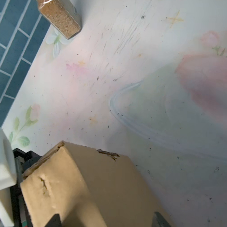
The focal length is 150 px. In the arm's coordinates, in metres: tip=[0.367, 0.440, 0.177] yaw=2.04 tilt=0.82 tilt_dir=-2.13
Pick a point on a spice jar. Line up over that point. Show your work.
Spice jar: at (59, 15)
Spot straight below the gripper: (108, 218)
Gap right in the picture ≈ -0.161 m
Gap up in the picture ≈ 0.332 m
Picture right, in the arm's axes = (cos(yaw), sin(yaw)) = (cos(2.04), sin(2.04)) = (-0.452, 0.892)
Picture up, in the arm's axes = (-sin(yaw), cos(yaw)) = (-0.892, -0.452)
Move = gap right × picture right + gap up × picture up = -0.161 × (-0.452, 0.892) + 0.332 × (-0.892, -0.452) = (-0.223, -0.294) m
New position = tip + move = (0.367, 0.440) + (-0.223, -0.294) = (0.144, 0.146) m
Distance to move = √((-0.223)² + (-0.294)²) = 0.369 m
Already lined up (within 0.02 m)? 0.369 ≥ 0.02, so no
